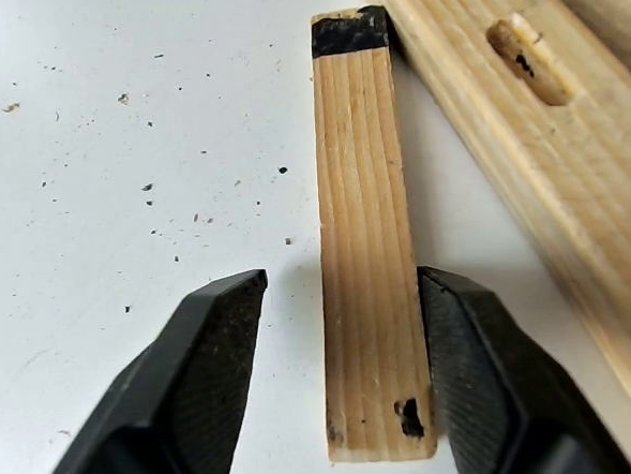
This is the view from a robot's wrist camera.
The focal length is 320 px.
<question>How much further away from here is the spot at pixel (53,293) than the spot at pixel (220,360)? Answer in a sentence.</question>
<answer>The difference in camera distance, the spot at pixel (53,293) minus the spot at pixel (220,360), is 5.3 cm.</answer>
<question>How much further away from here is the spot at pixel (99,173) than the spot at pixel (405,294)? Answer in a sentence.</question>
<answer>The difference in camera distance, the spot at pixel (99,173) minus the spot at pixel (405,294), is 4.8 cm.</answer>
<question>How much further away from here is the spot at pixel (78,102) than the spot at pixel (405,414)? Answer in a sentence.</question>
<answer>The difference in camera distance, the spot at pixel (78,102) minus the spot at pixel (405,414), is 7.1 cm.</answer>
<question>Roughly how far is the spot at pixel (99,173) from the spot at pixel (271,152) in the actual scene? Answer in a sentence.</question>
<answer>The distance from the spot at pixel (99,173) to the spot at pixel (271,152) is 7.2 cm.</answer>
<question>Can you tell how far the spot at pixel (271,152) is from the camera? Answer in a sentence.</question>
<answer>The spot at pixel (271,152) appears at a camera distance of 12.7 cm.</answer>
